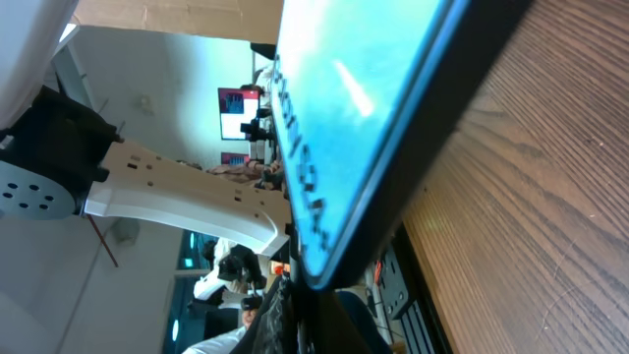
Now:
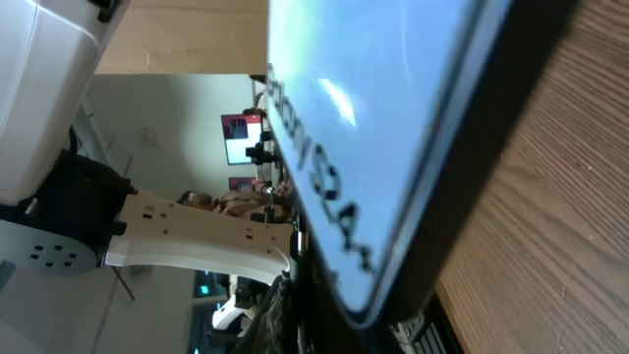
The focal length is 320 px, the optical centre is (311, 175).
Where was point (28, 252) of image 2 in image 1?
[1, 189]
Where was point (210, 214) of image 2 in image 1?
[198, 172]
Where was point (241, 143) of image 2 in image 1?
[236, 118]
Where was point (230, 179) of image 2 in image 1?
[222, 154]
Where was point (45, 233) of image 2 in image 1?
[21, 170]
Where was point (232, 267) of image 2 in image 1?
[218, 229]
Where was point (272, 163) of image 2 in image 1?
[266, 141]
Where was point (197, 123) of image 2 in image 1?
[193, 94]
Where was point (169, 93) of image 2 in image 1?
[166, 61]
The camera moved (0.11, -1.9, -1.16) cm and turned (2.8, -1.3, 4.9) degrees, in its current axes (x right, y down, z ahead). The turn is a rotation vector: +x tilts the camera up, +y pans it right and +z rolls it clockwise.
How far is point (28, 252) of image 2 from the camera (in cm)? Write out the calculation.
Same point in image 1: (1, 189)
Lens distortion: small
Without the rotation = (1, 189) rotated by (-2.8, 1.3, -4.9) degrees = (16, 230)
Disparity in y = 230 − 252 = -22 px
Pixels from centre = 230 − 175 = 55 px
Depth = (focal length × move down − pixels from centre × move ahead) ÷ disparity = (320 × (-1.9) − 55 × (-1.16)) ÷ (-22) = (-608 − (-63.8)) ÷ (-22) = -544.2 ÷ (-22) = 24.7 cm
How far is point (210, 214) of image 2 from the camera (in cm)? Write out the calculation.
Same point in image 1: (198, 172)
Lens distortion: small
Without the rotation = (198, 172) rotated by (-2.8, 1.3, -4.9) degrees = (207, 197)
Disparity in y = 197 − 214 = -17 px
Pixels from centre = 197 − 175 = 22 px
Depth = (focal length × move down − pixels from centre × move ahead) ÷ disparity = (320 × (-1.9) − 22 × (-1.16)) ÷ (-17) = (-608 − (-25.52)) ÷ (-17) = -582.48 ÷ (-17) = 34.3 cm
